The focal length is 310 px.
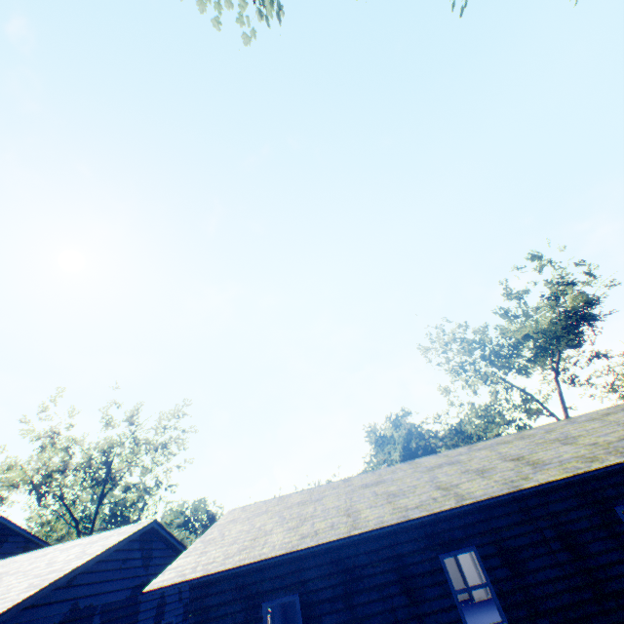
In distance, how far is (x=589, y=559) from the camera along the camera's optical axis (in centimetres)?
805

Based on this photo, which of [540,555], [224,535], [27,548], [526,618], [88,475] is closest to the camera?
[526,618]

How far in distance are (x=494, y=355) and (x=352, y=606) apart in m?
27.3

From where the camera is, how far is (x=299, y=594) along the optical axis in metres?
8.53

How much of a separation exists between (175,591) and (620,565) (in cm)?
1582

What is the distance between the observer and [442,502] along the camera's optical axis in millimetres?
8523

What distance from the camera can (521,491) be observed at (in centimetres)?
810

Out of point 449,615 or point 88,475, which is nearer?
point 449,615

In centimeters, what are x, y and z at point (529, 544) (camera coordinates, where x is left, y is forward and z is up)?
(-587, 840, -626)

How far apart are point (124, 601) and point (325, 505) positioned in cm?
755

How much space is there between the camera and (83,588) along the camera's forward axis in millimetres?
9375

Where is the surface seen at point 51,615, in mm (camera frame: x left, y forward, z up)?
(6929, 8289, -8069)

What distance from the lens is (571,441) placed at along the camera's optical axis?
1088 centimetres

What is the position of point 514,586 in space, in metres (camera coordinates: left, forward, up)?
(-5.17, 7.98, -7.02)

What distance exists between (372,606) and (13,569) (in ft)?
38.4

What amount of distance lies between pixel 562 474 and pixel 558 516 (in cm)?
145

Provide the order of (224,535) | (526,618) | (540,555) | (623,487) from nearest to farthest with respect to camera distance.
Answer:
(526,618)
(540,555)
(623,487)
(224,535)

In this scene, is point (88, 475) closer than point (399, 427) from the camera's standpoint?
Yes

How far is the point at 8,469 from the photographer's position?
1271 inches

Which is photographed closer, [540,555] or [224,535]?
[540,555]

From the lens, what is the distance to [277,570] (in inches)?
350

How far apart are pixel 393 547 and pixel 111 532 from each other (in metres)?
10.7

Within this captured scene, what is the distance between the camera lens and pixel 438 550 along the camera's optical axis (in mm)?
8617
